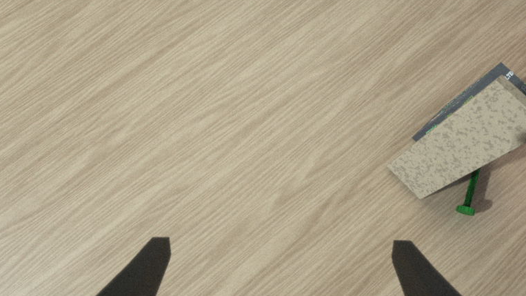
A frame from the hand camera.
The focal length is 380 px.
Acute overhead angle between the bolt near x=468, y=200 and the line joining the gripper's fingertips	71 degrees
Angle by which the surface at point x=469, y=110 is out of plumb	18 degrees
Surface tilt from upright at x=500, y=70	89 degrees
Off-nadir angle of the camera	14 degrees
